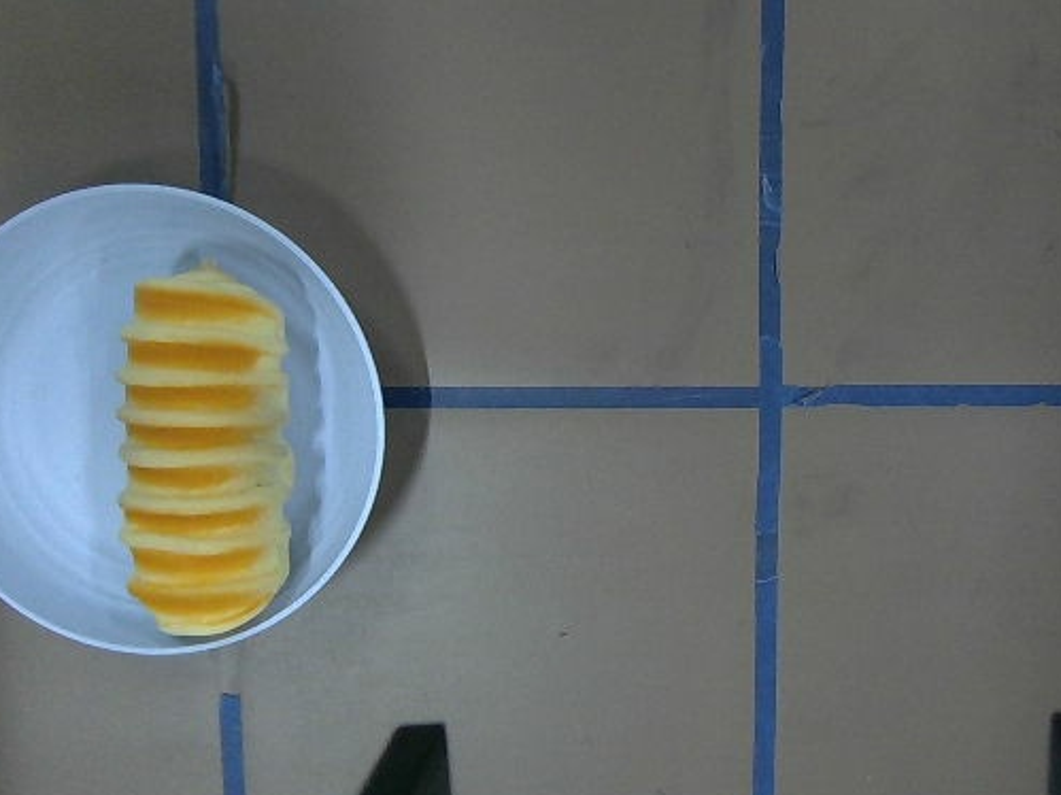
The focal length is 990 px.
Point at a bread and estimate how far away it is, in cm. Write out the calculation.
Pixel: (205, 455)
Opposite edges: (208, 264), (208, 638)
Apparent size = 638 - 264 = 374 px
Physical size ~ 15.6 cm
Depth = focal length * physical size / apparent size = 990 * 15.6 / 374 = 41.3 cm
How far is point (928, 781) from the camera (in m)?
0.467
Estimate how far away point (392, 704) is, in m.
0.459
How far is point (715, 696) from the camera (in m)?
0.460
